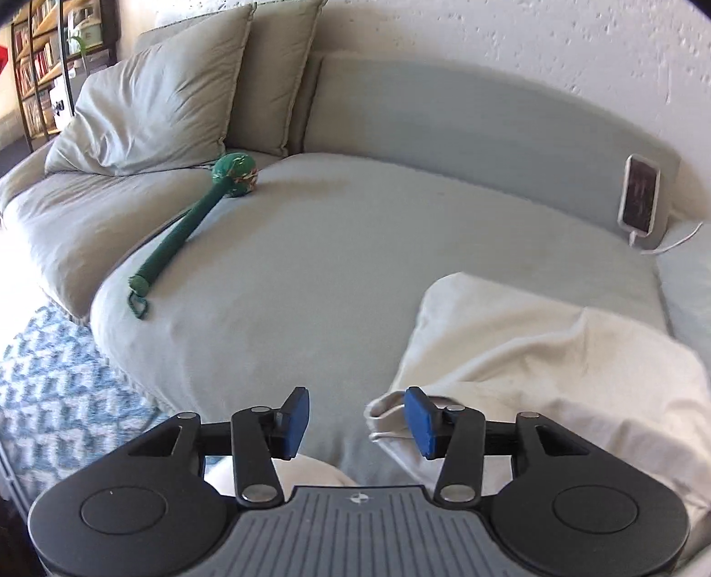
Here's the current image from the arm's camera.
What's the z-distance of the phone at (639,200) from the camera? No need to be exact. Answer: about 490 mm
How far into the scene is pixel (419,379), counting from the camera? No need to be exact. Answer: about 247 mm
What's the depth to the green fabric mallet toy at (194,217)? No need to be exact. Answer: about 434 mm
Of the sofa seat at (312,267) and pixel (128,413), which sits deeper in the scene? Answer: pixel (128,413)
Determine whether pixel (446,297) or pixel (236,561) is closer to the camera. Answer: pixel (236,561)
ok so pixel (117,150) and pixel (365,373), which one is further away from the camera in this shot Answer: pixel (117,150)
Need depth of pixel (358,353) from the camera. No need to be exact. Answer: about 286 mm
Checking: how far is the green fabric mallet toy at (194,217) from the phone at (639,200)? No need to be exact. Answer: about 810 mm
